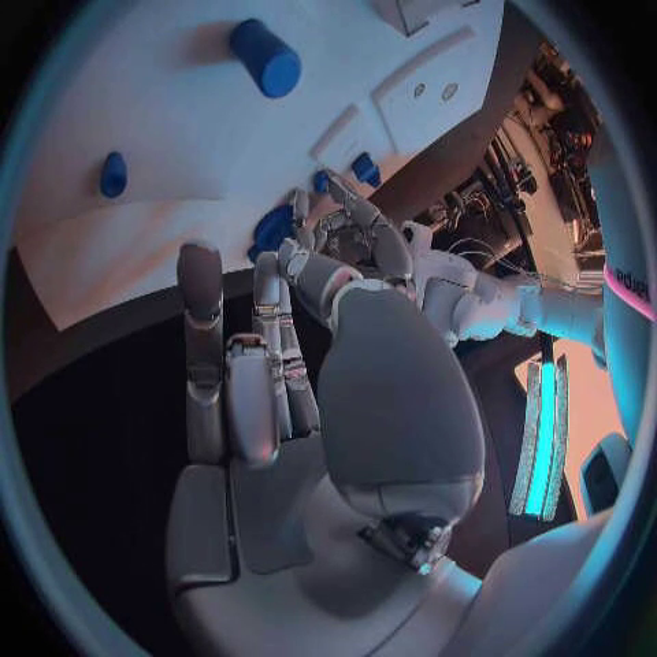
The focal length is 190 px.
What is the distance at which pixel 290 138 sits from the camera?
0.112m

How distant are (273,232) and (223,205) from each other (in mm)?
67

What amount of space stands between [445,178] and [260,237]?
1.622 ft

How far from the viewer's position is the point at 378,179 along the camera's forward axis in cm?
18.9

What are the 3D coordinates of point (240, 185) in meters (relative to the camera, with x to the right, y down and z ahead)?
(-0.068, -0.091, 0.123)

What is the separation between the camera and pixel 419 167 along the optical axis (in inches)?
10.06

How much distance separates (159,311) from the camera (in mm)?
186

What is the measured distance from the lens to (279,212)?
17.8 cm

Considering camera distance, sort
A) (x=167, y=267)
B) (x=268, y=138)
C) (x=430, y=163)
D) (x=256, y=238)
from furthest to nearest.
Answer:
(x=430, y=163)
(x=256, y=238)
(x=167, y=267)
(x=268, y=138)

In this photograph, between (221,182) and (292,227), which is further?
(292,227)

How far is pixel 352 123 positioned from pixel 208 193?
4.90 inches

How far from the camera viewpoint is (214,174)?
0.099m

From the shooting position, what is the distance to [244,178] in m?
0.120

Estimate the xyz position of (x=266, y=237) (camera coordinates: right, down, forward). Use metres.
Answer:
(-0.066, -0.080, 0.192)

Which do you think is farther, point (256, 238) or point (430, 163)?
point (430, 163)

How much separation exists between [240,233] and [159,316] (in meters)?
0.157

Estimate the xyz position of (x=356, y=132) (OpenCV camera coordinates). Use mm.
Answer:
(28, -139, 128)

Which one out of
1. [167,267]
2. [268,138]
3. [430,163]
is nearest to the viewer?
[268,138]

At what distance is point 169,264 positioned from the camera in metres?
0.135

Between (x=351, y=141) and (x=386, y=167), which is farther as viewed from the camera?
(x=386, y=167)

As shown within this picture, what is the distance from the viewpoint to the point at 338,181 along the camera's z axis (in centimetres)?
16.1

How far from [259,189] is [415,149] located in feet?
0.723
